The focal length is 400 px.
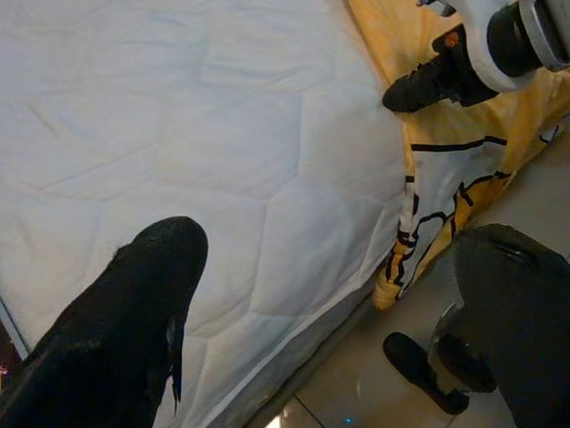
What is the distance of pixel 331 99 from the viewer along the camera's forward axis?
365 millimetres

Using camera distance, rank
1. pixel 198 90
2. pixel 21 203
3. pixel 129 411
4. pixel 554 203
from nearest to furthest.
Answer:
pixel 129 411 → pixel 21 203 → pixel 198 90 → pixel 554 203

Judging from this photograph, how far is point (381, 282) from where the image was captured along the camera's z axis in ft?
1.458

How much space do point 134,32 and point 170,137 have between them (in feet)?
0.460

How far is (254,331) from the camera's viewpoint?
315 mm

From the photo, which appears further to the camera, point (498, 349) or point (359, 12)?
point (359, 12)

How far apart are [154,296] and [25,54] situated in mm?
425

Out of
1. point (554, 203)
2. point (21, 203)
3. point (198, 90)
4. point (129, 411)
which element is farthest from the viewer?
point (554, 203)

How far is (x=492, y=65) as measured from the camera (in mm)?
255

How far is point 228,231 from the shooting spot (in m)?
0.313

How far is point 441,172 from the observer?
0.391m

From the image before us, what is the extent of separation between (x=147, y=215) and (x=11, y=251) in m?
0.098

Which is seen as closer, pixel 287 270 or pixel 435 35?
pixel 287 270

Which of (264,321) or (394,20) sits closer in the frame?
(264,321)

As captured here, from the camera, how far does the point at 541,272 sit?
0.074 metres

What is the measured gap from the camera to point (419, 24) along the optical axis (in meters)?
0.389

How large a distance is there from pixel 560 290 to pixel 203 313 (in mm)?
258

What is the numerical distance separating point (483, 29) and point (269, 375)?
0.335 m

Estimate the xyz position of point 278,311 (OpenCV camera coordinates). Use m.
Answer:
(-0.005, 0.080, 0.325)

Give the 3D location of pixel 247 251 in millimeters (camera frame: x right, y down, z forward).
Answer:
(-29, 29, 313)

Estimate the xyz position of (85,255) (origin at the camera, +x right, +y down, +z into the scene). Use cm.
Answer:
(-14.5, 3.0, 29.5)

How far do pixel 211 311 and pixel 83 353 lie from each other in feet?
0.807

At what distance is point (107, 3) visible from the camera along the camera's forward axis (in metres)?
0.421
